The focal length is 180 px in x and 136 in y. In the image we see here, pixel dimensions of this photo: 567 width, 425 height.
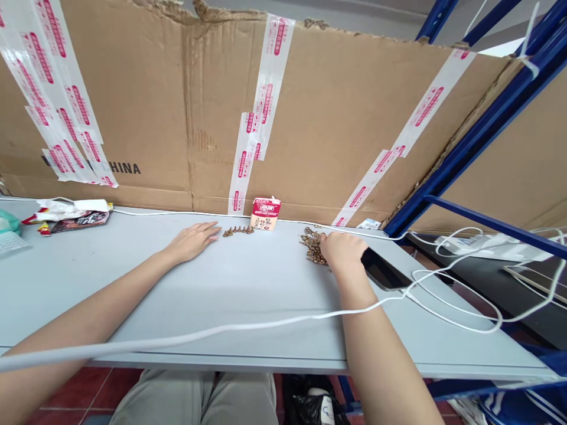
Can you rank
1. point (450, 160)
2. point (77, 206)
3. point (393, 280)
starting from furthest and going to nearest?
point (393, 280) > point (450, 160) > point (77, 206)

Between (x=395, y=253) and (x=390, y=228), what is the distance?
0.399ft

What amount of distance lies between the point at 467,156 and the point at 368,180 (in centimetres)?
19.8

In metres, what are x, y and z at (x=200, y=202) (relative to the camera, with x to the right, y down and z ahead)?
(-0.235, -0.039, 0.487)

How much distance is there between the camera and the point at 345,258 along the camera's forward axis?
0.327 meters

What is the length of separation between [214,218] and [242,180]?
7.00 inches

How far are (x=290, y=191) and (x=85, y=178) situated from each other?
20.94 inches

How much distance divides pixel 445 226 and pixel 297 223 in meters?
0.503

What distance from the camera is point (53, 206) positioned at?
12.46 inches

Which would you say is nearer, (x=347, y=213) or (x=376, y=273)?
(x=347, y=213)

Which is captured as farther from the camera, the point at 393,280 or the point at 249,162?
the point at 393,280

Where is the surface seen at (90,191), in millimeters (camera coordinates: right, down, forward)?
(-517, -74, 416)

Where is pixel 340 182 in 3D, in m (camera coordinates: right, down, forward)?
(0.140, -0.102, 0.506)

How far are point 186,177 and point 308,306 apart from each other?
0.445 meters

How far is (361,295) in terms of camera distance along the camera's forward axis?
278 millimetres

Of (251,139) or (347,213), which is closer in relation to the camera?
(251,139)

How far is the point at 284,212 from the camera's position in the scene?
21.15 inches

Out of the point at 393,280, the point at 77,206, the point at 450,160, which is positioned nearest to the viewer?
the point at 77,206

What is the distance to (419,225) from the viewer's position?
2.250 ft

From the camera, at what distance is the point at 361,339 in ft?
0.801

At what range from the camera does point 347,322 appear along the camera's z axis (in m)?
0.266

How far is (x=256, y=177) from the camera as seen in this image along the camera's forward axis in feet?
1.502

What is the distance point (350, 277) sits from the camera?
11.66 inches
